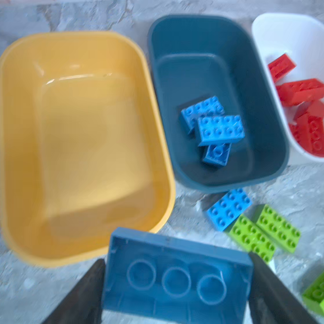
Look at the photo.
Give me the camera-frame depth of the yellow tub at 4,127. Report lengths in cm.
It's roughly 19.9cm from the lens.
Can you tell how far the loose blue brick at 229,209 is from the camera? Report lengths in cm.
Approximately 26.7cm.
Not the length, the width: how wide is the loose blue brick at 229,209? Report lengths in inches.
Something like 1.3in.
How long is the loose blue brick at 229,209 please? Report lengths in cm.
About 6.3cm.
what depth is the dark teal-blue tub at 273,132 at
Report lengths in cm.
Depth: 27.7cm.
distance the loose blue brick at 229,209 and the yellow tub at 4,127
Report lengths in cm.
Straight line: 27.5cm.
